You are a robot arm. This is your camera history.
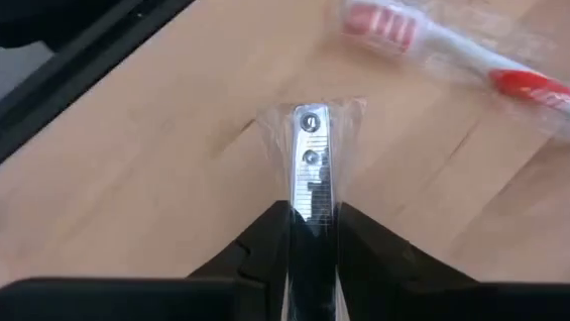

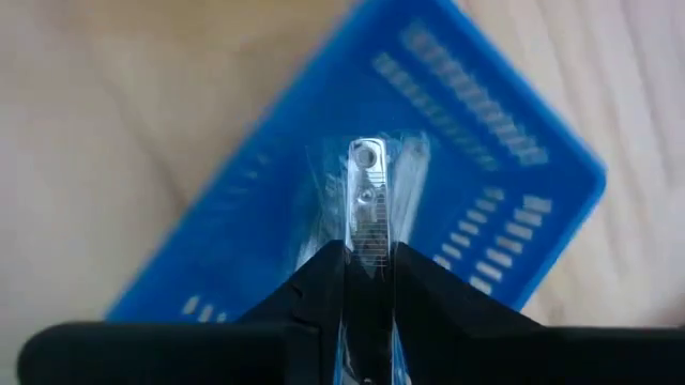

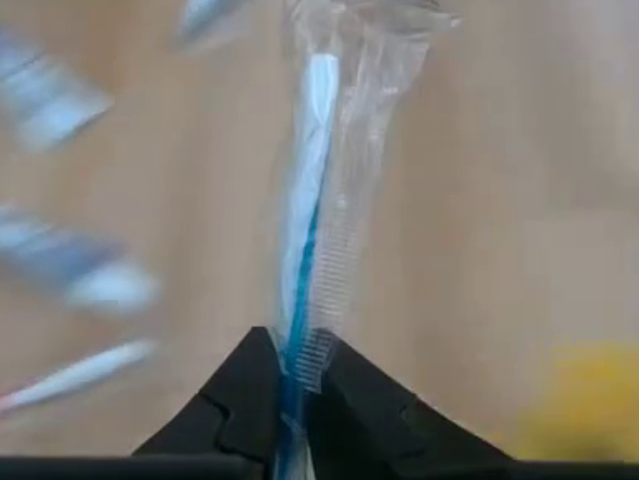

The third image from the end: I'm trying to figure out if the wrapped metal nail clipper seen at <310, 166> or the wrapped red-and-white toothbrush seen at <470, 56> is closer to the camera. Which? wrapped metal nail clipper
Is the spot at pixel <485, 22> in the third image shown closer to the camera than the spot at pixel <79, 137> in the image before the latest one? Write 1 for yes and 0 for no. 0
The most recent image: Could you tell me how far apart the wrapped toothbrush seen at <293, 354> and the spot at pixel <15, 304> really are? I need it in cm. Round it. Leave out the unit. 20
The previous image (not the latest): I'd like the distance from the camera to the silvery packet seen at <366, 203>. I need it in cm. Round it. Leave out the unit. 10
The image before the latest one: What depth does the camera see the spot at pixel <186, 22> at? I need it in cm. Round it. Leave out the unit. 15
